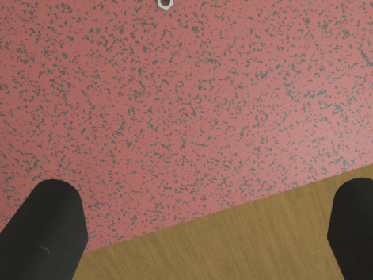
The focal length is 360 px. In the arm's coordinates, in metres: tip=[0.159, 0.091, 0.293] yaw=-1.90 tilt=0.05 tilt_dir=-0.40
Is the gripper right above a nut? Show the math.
Nut: at (160, 2)
Spot straight below the gripper: (206, 42)
Error right in the image ≈ -0.038 m
Error up in the image ≈ 0.035 m
Image right, in the arm's axes = (cos(yaw), sin(yaw)) = (cos(-1.90), sin(-1.90)) = (-0.323, -0.946)
Image up, in the arm's axes = (-sin(yaw), cos(yaw)) = (0.946, -0.323)
Move = error right · image right + error up · image up = -0.038 · (-0.323, -0.946) + 0.035 · (0.946, -0.323) = (0.045, 0.025) m
Target = tip + move = (0.159, 0.091) + (0.045, 0.025) = (0.204, 0.116) m
Distance to move = √(0.045² + 0.025²) = 0.051 m
Lined up (within 0.02 m)? 0.051 ≥ 0.02, so no
